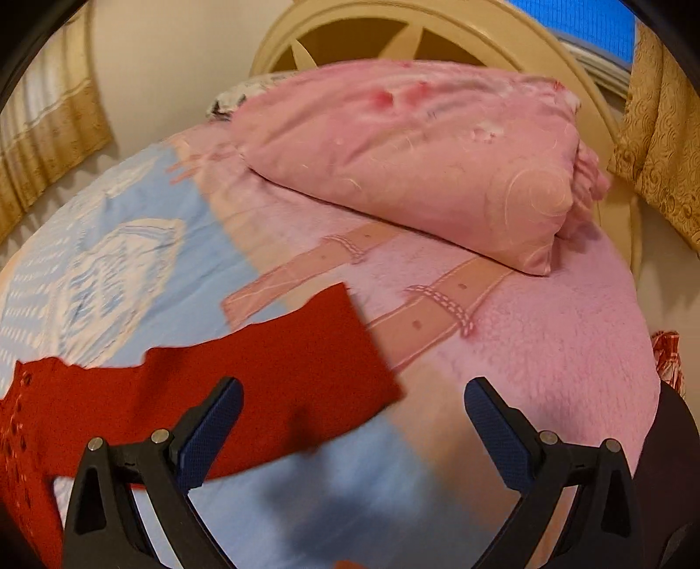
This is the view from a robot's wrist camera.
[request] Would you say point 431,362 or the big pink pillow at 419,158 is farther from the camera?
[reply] big pink pillow at 419,158
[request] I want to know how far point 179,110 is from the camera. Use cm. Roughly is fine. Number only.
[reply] 124
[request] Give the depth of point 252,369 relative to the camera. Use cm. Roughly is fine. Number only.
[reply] 17
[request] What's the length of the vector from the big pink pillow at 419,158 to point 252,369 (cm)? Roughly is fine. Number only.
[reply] 24
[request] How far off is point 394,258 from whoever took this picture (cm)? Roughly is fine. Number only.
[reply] 25
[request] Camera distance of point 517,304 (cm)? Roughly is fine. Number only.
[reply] 19
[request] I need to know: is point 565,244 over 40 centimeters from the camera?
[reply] nope
